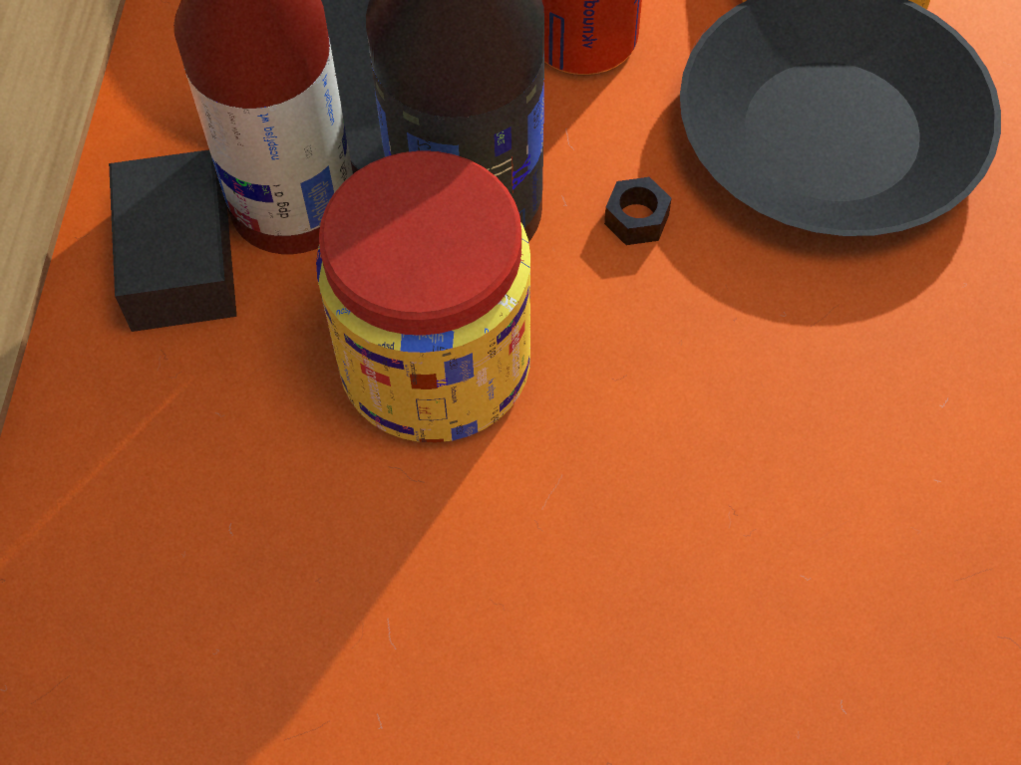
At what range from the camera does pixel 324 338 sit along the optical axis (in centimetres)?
64.9

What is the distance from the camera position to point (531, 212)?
25.76 inches

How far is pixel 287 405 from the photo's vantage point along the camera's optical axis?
0.634 meters

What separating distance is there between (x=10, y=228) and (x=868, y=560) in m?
0.397

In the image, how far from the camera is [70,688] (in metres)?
0.577

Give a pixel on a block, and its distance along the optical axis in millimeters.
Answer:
(170, 241), 635 millimeters

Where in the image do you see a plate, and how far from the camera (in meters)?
[841,113], 0.698 meters

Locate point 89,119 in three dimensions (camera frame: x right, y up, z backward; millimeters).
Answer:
(-197, 123, -704)

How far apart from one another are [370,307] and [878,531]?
0.739ft

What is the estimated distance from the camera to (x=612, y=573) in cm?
59.7

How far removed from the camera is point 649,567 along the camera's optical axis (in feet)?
1.961

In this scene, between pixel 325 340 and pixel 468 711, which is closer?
pixel 468 711

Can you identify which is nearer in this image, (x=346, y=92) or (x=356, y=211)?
(x=356, y=211)

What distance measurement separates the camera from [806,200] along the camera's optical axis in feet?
2.206

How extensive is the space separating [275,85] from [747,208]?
0.226 m

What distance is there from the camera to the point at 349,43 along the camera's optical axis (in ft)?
2.350

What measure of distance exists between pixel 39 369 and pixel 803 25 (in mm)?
383

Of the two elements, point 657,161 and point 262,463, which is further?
point 657,161

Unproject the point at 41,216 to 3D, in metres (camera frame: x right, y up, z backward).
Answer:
(-0.210, 0.074, -0.674)
